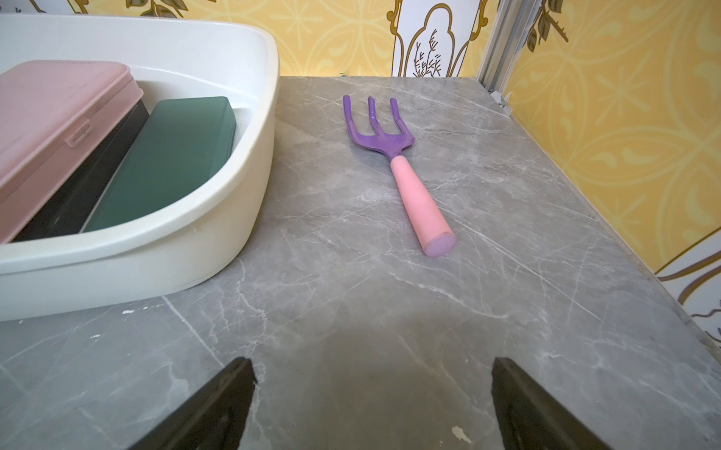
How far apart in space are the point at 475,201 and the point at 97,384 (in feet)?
0.968

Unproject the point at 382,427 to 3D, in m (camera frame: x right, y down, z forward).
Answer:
(0.012, 0.103, 0.138)

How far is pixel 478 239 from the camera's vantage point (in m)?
0.219

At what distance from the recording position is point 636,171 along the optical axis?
26.5 cm

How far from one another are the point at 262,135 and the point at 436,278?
153 mm

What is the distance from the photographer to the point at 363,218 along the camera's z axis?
225 mm

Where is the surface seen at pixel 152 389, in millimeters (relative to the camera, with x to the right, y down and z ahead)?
(-114, 85, 142)

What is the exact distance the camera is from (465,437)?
5.39 inches

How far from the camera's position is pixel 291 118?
320 mm

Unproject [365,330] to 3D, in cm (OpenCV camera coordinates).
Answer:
(0.4, 6.5, 16.8)

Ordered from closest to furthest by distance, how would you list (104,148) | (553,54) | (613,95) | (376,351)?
(376,351) < (104,148) < (613,95) < (553,54)

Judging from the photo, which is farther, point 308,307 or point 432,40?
point 432,40

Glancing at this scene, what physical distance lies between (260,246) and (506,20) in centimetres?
49.3

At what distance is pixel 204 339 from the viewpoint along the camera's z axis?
159mm

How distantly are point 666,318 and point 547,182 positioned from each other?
141 mm

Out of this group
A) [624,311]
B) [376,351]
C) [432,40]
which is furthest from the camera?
[432,40]

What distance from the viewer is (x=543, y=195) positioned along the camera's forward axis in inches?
10.12

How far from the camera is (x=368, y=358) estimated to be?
0.158 meters

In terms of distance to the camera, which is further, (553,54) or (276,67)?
(553,54)

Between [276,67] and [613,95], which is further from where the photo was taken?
[613,95]

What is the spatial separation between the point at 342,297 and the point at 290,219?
81mm

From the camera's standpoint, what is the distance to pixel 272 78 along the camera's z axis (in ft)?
0.634

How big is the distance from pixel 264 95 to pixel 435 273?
0.567 feet
